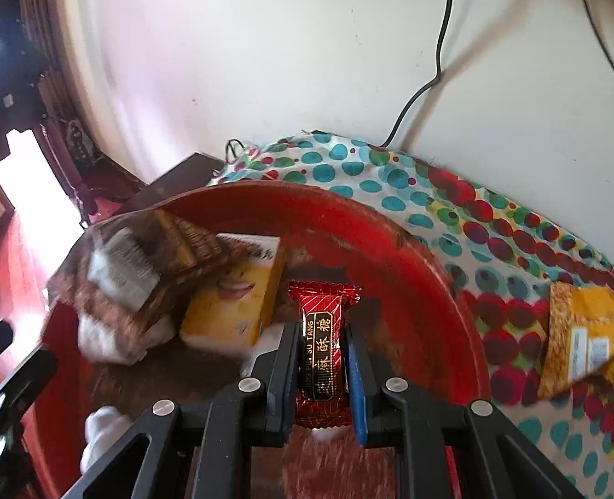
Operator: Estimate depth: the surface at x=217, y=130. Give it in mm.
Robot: Around 542 millimetres
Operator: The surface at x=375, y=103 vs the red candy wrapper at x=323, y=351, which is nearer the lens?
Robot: The red candy wrapper at x=323, y=351
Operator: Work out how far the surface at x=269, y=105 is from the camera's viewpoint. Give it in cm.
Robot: Around 41.1 centimetres
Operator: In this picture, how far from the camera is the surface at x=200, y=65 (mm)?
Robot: Around 436 millimetres
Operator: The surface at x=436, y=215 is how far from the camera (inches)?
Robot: Around 10.2 inches
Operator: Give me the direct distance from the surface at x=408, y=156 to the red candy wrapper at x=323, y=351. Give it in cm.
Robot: Around 26.1 centimetres
